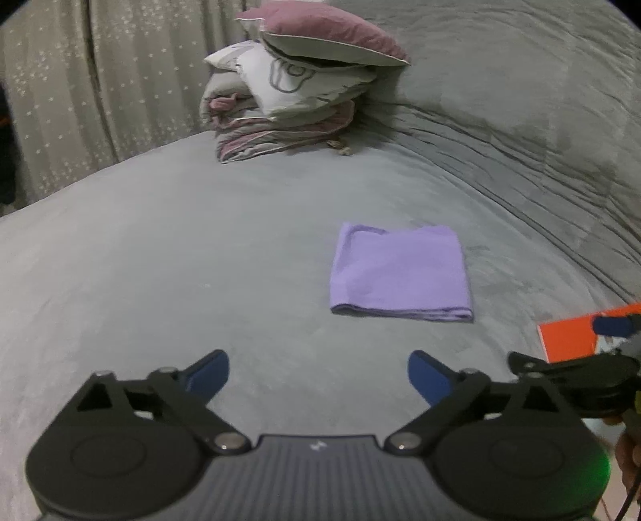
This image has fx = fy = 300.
Question: Pixel (223, 403) or pixel (399, 246), which one's closer? Tell me briefly.
Answer: In the comparison between pixel (399, 246) and pixel (223, 403), the closer to the camera is pixel (223, 403).

Question: Is pixel (200, 329) or pixel (98, 215) the nearer one? Tell me briefly.
Answer: Checking pixel (200, 329) against pixel (98, 215), the one with less depth is pixel (200, 329).

Question: Between pixel (398, 236) and pixel (174, 70), what's closest to the camera? Tell me briefly.
Answer: Weighing pixel (398, 236) against pixel (174, 70) for camera distance, the nearer is pixel (398, 236).

